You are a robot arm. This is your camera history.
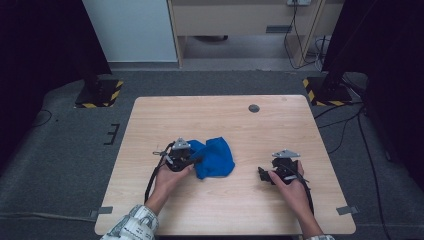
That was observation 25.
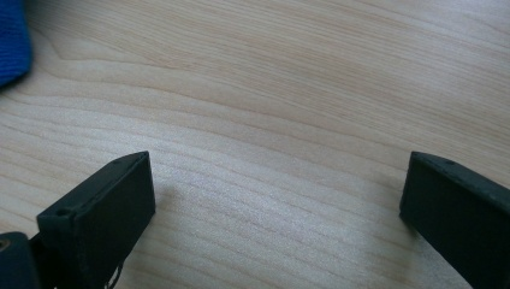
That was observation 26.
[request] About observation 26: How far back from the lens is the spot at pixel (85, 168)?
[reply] 10.5 centimeters
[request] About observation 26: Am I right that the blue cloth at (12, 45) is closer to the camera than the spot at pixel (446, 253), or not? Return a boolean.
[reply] false
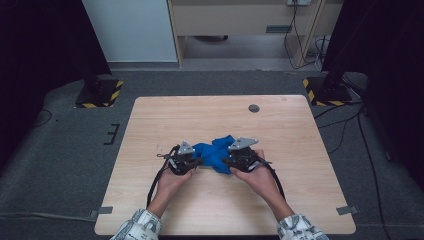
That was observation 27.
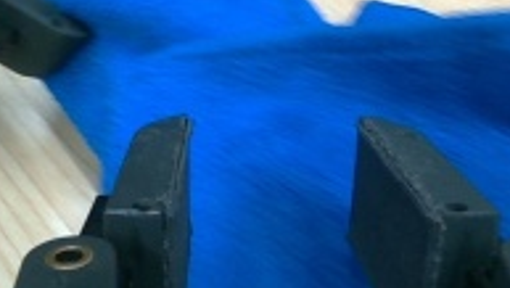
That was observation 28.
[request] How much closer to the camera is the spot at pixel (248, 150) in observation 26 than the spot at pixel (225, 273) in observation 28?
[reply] 5.1 centimeters
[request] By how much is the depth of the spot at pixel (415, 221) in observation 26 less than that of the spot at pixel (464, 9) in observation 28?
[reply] 14.6 centimeters
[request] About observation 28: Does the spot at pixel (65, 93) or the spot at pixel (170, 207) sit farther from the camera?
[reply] the spot at pixel (65, 93)
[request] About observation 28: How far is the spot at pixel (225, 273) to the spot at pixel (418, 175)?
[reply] 8.7 centimeters
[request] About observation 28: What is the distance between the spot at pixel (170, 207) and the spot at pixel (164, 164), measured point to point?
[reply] 1.1 centimeters
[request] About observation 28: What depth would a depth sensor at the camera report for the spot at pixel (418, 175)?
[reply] 8.4 centimeters
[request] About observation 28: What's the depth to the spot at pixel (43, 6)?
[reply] 15.5 centimeters
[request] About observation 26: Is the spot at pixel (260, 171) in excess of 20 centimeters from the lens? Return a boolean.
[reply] false
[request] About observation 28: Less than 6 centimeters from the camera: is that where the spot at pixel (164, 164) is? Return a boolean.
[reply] false
